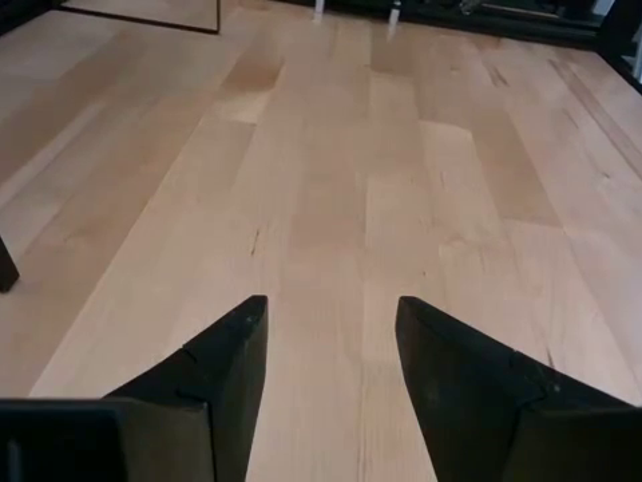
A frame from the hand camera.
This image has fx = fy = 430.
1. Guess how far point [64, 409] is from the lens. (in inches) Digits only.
1.3
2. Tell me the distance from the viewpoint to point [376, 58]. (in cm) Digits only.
51.1
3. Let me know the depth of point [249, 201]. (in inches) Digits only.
11.3
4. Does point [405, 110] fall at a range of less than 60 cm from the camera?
yep
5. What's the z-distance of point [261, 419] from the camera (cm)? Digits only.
18.0
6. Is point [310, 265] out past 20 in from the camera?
nope
